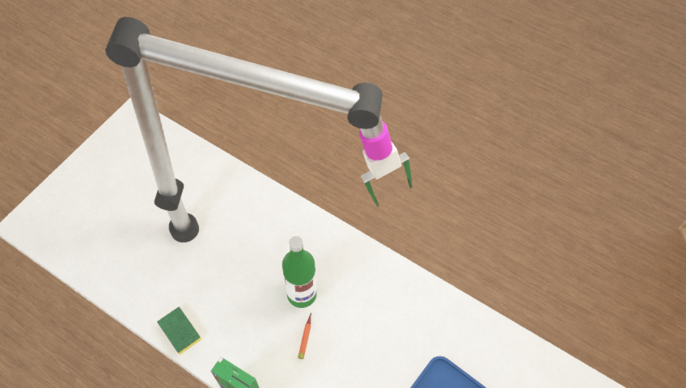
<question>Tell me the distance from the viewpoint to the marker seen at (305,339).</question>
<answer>about 1.59 metres</answer>
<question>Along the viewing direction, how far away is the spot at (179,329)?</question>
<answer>about 1.59 metres</answer>
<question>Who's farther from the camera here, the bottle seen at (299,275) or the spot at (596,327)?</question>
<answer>the spot at (596,327)</answer>
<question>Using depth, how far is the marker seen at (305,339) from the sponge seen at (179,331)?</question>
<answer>about 0.31 metres</answer>
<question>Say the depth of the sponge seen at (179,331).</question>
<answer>about 1.58 metres</answer>
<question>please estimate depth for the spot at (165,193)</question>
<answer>about 1.53 metres</answer>
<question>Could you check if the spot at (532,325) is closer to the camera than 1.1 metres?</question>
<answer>no</answer>
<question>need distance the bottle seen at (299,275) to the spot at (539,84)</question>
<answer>about 1.77 metres</answer>
